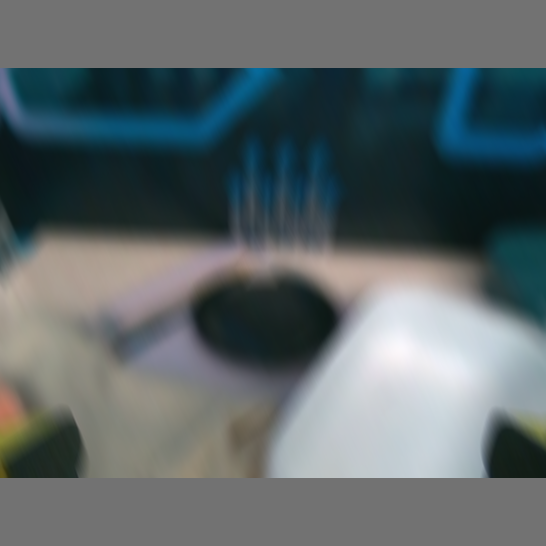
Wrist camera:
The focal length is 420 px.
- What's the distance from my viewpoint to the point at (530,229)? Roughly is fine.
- Depth: 52 cm.
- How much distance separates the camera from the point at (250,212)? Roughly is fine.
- Somewhere near 53 cm.
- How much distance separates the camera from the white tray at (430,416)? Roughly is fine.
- About 35 cm from the camera.
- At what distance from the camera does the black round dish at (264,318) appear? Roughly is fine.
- Maybe 43 cm.
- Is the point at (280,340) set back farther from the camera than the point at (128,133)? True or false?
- false
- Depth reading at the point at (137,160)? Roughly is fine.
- It's about 50 cm away.
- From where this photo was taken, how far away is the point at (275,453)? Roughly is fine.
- Looks like 30 cm.
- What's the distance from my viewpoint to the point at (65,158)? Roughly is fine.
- I'd say 50 cm.
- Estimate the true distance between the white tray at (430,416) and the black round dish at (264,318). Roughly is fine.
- I get 18 cm.
